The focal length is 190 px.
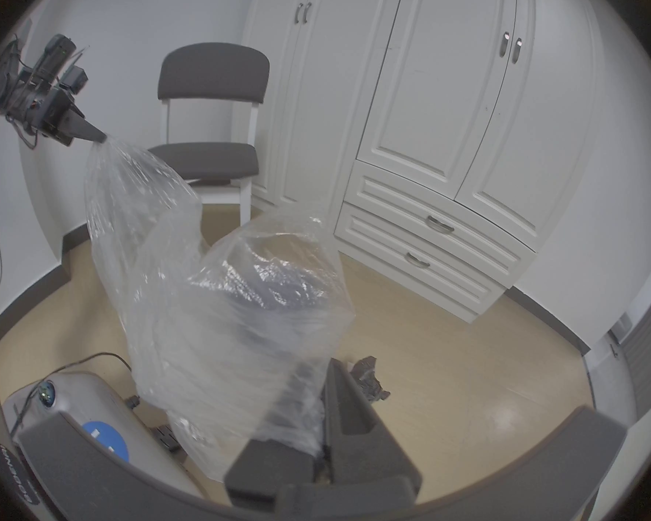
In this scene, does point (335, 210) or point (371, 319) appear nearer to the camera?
point (371, 319)

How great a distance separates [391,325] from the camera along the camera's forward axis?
0.675 metres

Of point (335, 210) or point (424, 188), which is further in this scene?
point (335, 210)

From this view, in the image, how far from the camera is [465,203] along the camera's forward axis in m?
0.568

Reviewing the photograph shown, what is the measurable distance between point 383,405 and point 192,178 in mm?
746

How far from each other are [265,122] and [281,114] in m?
0.111

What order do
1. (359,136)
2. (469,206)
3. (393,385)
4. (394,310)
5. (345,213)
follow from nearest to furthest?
1. (393,385)
2. (469,206)
3. (359,136)
4. (394,310)
5. (345,213)

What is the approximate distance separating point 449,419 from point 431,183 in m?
0.783

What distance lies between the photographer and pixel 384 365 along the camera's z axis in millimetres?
545

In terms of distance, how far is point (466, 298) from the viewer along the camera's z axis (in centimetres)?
70.8

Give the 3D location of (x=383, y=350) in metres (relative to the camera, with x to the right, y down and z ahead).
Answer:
(0.197, 0.300, 0.588)

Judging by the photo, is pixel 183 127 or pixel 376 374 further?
pixel 183 127

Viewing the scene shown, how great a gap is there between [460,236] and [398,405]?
60.3 centimetres

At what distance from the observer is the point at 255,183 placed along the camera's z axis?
40.10 inches

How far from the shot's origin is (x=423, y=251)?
730 mm

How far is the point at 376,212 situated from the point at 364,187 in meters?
0.114

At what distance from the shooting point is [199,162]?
13.61 inches

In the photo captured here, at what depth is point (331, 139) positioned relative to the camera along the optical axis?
2.293 ft

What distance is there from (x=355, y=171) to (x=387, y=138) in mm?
176

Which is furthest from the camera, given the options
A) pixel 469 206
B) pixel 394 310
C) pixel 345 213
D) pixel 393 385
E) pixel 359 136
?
pixel 345 213

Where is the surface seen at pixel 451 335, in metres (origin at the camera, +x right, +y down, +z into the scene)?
(0.533, 0.315, 0.689)

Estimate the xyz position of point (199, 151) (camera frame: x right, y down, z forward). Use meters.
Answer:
(-0.351, -0.307, 0.424)

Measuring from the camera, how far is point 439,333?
0.688 m
